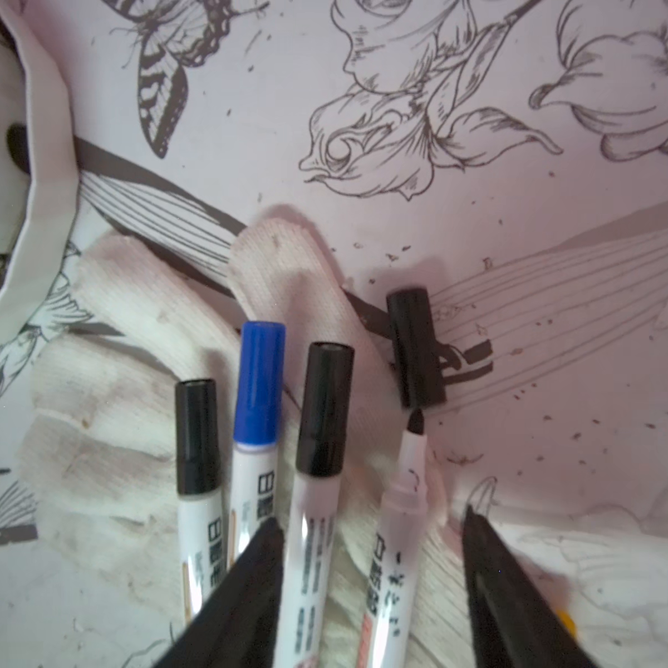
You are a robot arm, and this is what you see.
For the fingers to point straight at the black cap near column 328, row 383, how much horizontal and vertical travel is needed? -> left by 0.013 m; up by 0.028 m
